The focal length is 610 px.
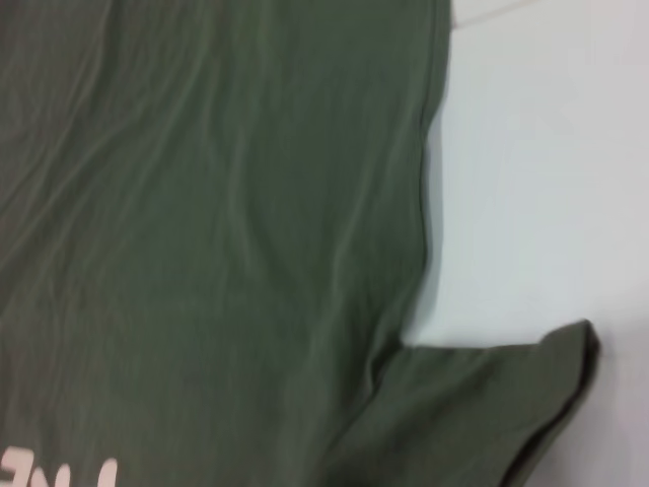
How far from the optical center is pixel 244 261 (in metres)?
0.35

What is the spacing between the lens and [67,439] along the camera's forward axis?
363 mm

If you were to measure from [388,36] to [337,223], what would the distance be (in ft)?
0.41

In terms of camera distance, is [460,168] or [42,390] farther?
[42,390]

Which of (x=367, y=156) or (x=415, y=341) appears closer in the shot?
(x=415, y=341)

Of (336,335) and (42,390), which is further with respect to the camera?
(42,390)

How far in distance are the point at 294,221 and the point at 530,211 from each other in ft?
0.42

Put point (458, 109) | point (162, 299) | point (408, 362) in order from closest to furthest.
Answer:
point (408, 362)
point (458, 109)
point (162, 299)

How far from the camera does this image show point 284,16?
1.400ft

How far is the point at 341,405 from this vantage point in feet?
0.92

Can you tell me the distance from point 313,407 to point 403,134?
149 mm

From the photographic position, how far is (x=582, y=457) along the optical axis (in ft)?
0.75

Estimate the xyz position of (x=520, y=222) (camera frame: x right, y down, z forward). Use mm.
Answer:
(85, -10, 277)

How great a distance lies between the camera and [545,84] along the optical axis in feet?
0.98

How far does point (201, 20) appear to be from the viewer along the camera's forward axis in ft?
1.56

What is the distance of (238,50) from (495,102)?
0.678 ft

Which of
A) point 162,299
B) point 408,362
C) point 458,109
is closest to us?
point 408,362

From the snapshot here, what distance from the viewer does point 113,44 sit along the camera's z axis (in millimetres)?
532

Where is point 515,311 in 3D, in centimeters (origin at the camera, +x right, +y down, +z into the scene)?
(7.8, 2.8, 26.2)

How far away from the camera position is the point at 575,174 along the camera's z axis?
0.27 metres

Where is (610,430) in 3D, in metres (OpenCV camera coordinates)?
(0.102, 0.067, 0.226)

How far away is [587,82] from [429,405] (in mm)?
166

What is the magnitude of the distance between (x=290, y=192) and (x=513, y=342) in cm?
15.6
